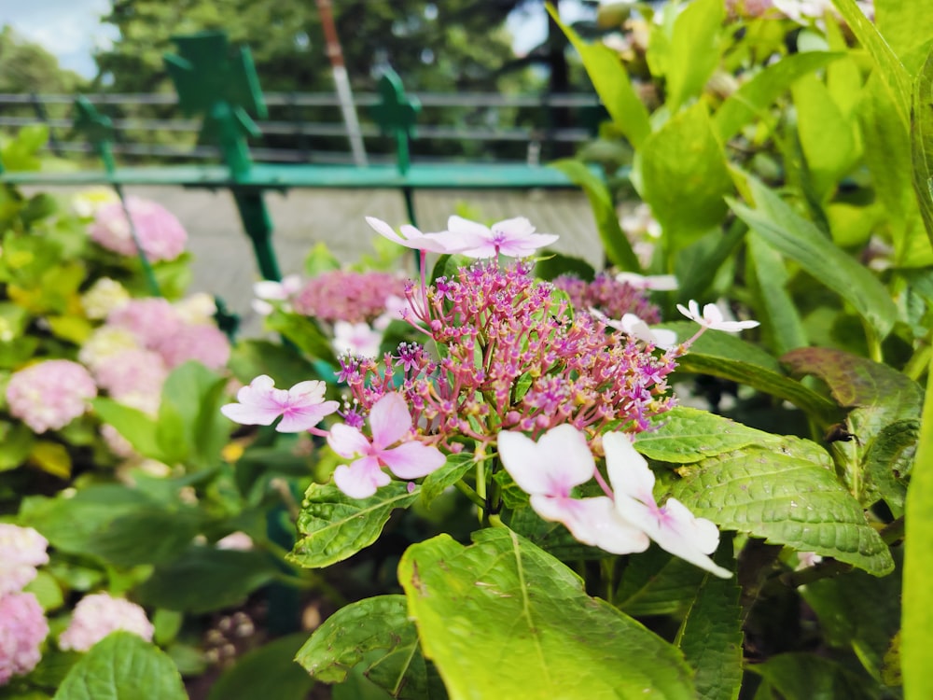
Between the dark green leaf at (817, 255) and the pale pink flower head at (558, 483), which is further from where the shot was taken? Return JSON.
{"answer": "dark green leaf"}
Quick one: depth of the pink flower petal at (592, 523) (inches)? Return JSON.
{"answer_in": 5.7}
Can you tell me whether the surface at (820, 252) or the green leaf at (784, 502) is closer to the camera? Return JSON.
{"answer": "green leaf at (784, 502)"}
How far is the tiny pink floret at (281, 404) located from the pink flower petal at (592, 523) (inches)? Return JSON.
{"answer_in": 3.1}
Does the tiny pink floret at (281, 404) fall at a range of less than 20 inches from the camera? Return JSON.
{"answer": true}
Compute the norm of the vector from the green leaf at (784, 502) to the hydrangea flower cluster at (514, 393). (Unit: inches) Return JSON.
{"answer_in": 2.7}
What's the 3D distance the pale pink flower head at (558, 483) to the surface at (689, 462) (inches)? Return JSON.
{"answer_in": 1.9}
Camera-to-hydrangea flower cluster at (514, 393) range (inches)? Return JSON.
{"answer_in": 7.2}
